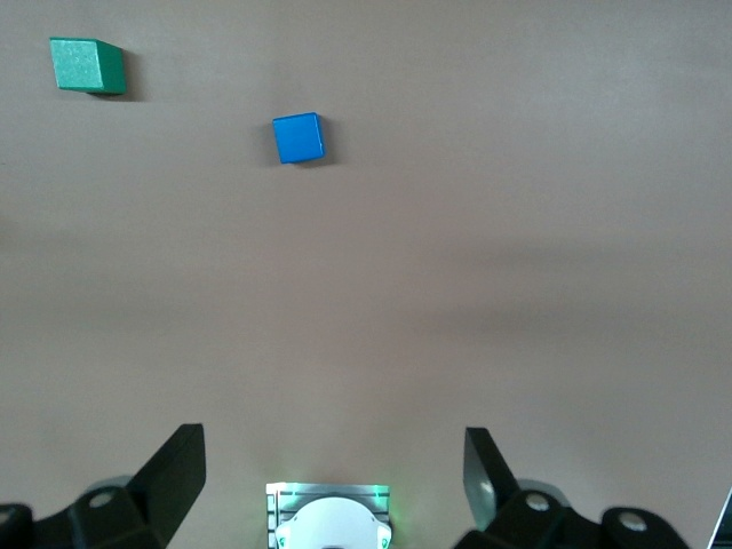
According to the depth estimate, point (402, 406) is 66.5 centimetres from the camera.
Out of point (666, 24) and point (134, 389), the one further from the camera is point (134, 389).
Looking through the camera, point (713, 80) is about 53.8 centimetres away.
